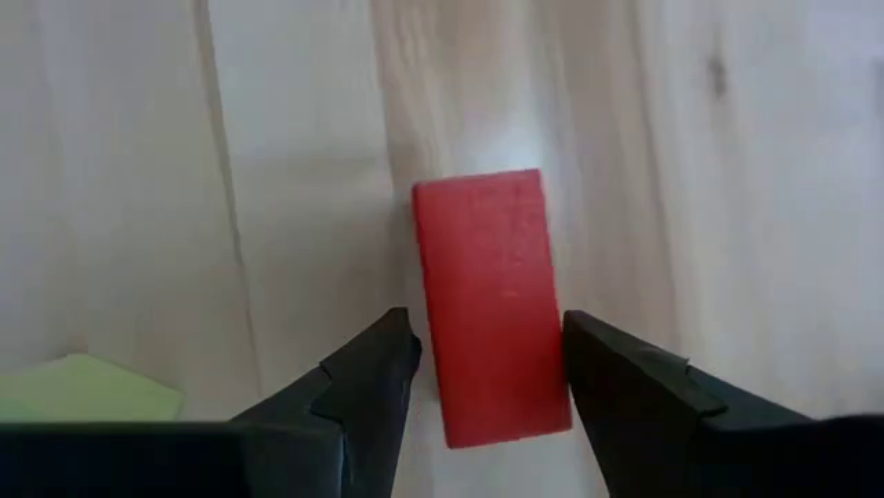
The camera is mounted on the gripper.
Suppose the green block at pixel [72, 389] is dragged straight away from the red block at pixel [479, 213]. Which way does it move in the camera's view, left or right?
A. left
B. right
A

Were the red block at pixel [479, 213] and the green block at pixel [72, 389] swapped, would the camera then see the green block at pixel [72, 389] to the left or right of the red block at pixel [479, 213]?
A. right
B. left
A

